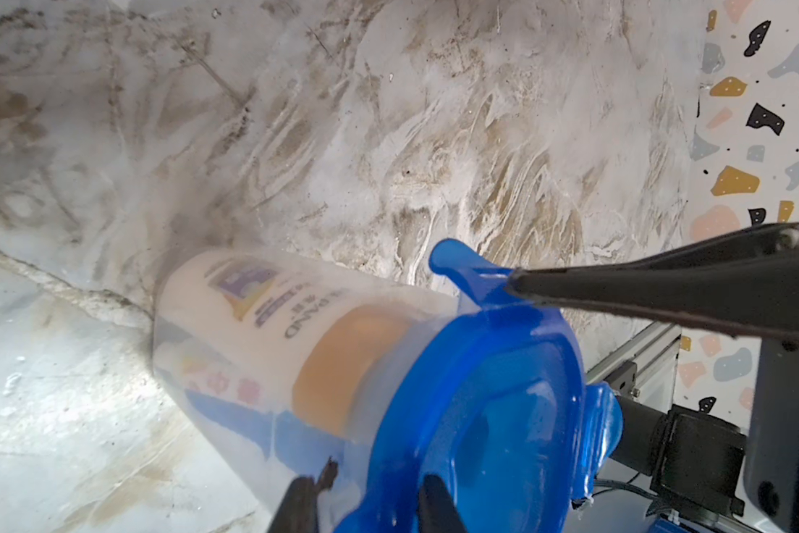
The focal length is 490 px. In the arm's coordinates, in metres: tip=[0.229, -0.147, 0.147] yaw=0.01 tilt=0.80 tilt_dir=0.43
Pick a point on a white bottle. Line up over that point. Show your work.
White bottle: at (259, 329)
Where the gripper would land: (374, 501)
Gap right in the picture ~ 0.012 m (measured in the arm's xy plane; from this camera angle, the point appears left of the landing spot)
Gap up in the picture ~ 0.013 m
Picture right, in the arm's axes = (cos(yaw), sin(yaw)) = (cos(0.01), sin(0.01)) = (1.000, 0.010)
Picture up, in the arm's axes = (-sin(yaw), cos(yaw)) = (-0.010, 1.000)
Move = gap right * picture right + gap up * picture up = 0.012 * (1.000, 0.010) + 0.013 * (-0.010, 1.000) = (0.012, 0.013) m
New position = tip + move = (0.229, -0.147) + (0.012, 0.013) = (0.241, -0.134) m
Length of the move = sqrt(0.012**2 + 0.013**2) = 0.018 m
Lined up to begin with (within 0.02 m)? 0.018 < 0.02, so yes
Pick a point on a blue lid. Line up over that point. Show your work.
Blue lid: at (499, 427)
Where the gripper would land: (374, 501)
Gap right in the picture ~ 0.042 m
Gap up in the picture ~ -0.001 m
Picture right, in the arm's axes = (cos(yaw), sin(yaw)) = (cos(0.01), sin(0.01)) = (1.000, 0.010)
Picture up, in the arm's axes = (-sin(yaw), cos(yaw)) = (-0.010, 1.000)
Move = gap right * picture right + gap up * picture up = 0.042 * (1.000, 0.010) + (-0.001) * (-0.010, 1.000) = (0.042, -0.001) m
New position = tip + move = (0.229, -0.147) + (0.042, -0.001) = (0.271, -0.148) m
Length of the move = sqrt(0.042**2 + (-0.001)**2) = 0.042 m
Lined up to begin with (within 0.02 m)? 0.042 >= 0.02, so no
